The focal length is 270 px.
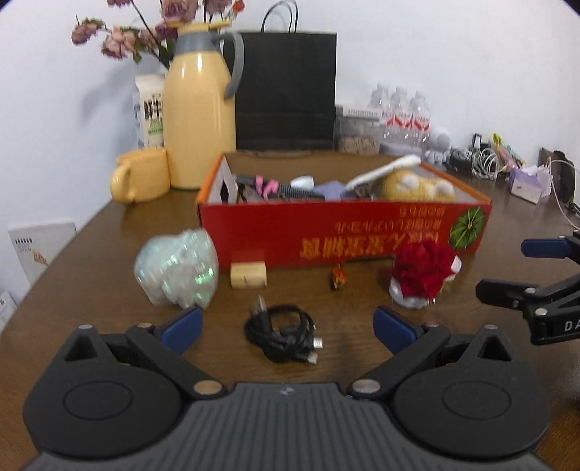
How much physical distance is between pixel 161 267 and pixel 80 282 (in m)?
0.14

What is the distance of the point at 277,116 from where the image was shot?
55.7 centimetres

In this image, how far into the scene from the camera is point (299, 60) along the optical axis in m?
0.50

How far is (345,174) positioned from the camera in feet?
1.47

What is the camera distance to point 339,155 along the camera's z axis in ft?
1.41

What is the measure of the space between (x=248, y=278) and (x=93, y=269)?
0.611ft

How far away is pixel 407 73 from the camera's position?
61.7cm

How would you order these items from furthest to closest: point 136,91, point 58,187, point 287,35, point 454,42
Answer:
1. point 58,187
2. point 454,42
3. point 287,35
4. point 136,91

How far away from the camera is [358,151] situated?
594 millimetres

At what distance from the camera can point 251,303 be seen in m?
0.22

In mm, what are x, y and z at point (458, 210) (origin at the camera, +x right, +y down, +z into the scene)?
(181, -34, 247)

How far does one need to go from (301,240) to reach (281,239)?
0.02 meters

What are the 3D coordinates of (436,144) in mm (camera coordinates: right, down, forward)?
(440, -289, 678)

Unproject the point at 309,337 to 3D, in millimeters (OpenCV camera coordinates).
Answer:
(14, 62, 168)

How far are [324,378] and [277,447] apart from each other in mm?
128

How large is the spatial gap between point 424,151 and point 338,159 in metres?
0.45

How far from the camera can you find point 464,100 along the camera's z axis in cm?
66.0

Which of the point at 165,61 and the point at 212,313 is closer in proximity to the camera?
the point at 212,313

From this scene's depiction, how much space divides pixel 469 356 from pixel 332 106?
59.3 centimetres

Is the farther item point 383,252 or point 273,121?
point 273,121

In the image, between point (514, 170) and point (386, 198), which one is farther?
point (514, 170)

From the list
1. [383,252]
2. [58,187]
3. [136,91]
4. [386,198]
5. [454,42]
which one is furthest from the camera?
[58,187]

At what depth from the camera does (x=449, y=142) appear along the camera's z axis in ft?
2.19
